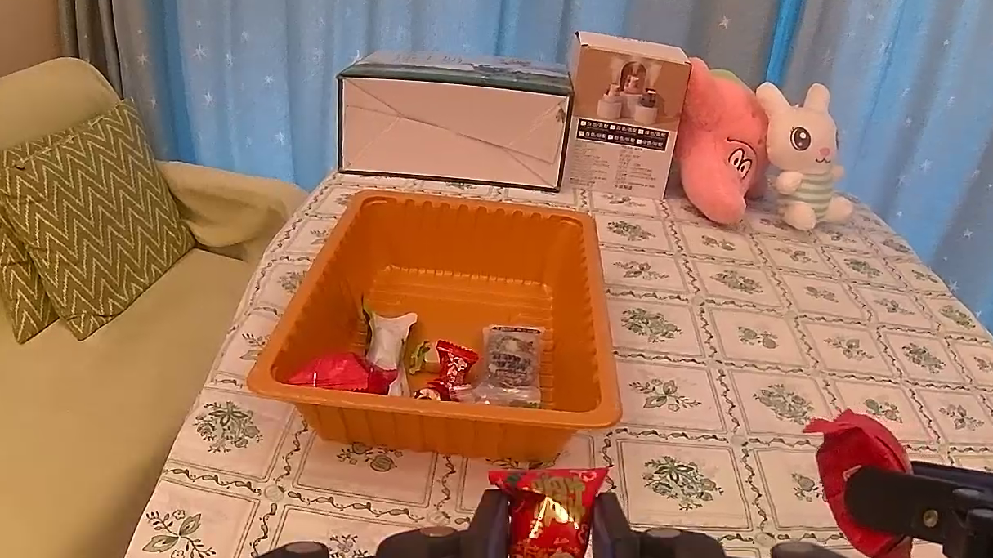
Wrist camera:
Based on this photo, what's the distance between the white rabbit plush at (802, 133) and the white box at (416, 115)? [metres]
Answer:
That's roughly 0.469 m.
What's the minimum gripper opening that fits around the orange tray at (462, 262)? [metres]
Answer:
0.213 m wide.
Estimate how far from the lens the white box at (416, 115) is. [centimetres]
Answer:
It's 65.8 cm away.
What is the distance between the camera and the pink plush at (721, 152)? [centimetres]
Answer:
It's about 71.3 cm away.
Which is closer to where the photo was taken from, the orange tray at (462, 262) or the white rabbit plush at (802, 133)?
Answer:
That would be the orange tray.
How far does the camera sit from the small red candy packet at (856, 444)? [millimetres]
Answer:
Approximately 187 mm.
